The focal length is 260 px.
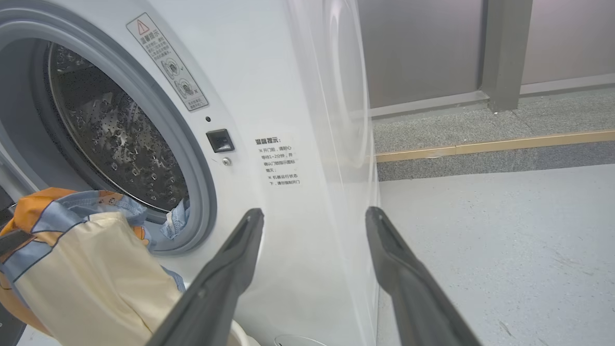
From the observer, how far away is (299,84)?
188 millimetres

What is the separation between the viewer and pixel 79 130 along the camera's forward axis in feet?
1.40

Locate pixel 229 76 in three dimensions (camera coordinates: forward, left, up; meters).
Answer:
(0.195, 0.058, 0.072)

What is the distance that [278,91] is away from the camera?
0.19 m

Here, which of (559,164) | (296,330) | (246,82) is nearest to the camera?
(246,82)

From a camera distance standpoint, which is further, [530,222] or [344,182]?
[530,222]

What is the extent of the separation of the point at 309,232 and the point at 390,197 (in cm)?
64.8

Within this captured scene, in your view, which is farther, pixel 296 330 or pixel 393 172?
pixel 393 172

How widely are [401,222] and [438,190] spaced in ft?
0.64

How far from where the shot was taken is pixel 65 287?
22.8cm

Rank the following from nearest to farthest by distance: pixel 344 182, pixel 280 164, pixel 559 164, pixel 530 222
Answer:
pixel 280 164
pixel 344 182
pixel 530 222
pixel 559 164

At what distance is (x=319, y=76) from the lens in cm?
22.5

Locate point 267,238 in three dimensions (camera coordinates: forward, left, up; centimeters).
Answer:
(28.7, 4.5, -7.3)

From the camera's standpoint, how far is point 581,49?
83.1cm

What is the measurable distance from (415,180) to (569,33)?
0.74m

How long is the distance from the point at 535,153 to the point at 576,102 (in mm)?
320

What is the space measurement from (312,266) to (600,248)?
0.70 metres

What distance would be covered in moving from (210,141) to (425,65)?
1017mm

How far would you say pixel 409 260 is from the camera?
7.6cm

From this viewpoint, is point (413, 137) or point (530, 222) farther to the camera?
point (413, 137)

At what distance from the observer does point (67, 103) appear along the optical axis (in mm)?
406

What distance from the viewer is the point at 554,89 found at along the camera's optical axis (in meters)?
0.89

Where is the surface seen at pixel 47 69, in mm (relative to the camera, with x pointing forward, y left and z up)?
(360, 372, 148)
